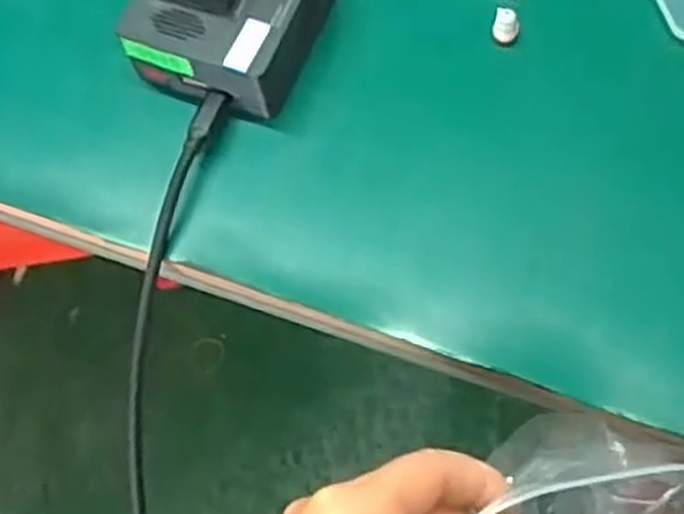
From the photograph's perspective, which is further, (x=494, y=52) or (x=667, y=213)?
(x=494, y=52)

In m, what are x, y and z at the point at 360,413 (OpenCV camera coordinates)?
(0.024, 0.199, 1.121)

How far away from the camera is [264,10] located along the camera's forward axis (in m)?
0.394

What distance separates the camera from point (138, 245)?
393mm

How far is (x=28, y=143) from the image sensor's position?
0.426 m

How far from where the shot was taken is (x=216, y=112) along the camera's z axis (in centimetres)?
39.9

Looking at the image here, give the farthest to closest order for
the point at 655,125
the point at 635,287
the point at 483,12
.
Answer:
the point at 483,12, the point at 655,125, the point at 635,287

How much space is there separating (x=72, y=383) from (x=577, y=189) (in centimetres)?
91.0

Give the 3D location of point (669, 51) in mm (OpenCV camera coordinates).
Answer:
(152, -96, 401)

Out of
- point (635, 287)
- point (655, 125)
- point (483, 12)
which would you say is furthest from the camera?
point (483, 12)

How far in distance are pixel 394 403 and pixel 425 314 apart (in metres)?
0.773

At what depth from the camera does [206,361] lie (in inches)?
45.23

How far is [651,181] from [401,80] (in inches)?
4.93

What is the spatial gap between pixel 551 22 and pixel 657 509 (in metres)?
0.228

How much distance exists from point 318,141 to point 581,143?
119 millimetres

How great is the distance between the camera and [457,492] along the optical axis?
29.8cm

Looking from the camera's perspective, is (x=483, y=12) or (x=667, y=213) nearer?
(x=667, y=213)

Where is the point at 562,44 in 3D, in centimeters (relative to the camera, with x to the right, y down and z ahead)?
(10.4, -10.0, 41.2)

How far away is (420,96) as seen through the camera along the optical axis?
41.4cm

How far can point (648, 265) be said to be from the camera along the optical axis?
35.4 cm

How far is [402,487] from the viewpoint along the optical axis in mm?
284

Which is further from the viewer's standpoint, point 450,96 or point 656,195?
point 450,96

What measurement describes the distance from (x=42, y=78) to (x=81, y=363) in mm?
770
